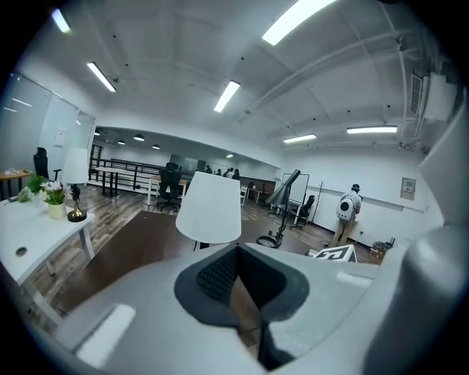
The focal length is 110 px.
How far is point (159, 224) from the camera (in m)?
0.60
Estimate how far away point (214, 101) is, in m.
2.81
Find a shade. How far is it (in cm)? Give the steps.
Pixel: (209, 217)
Edges: (204, 242), (220, 176)
Apparent size = √((220 - 204)² + (242 - 176)²) = 68 px
True size ≈ 17.7 cm
Depth = focal length × true size / apparent size = 110 × 17.7 / 68 = 28.6 cm
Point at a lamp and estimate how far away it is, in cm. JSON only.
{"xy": [281, 197], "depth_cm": 64.5}
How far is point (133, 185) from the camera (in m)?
2.91
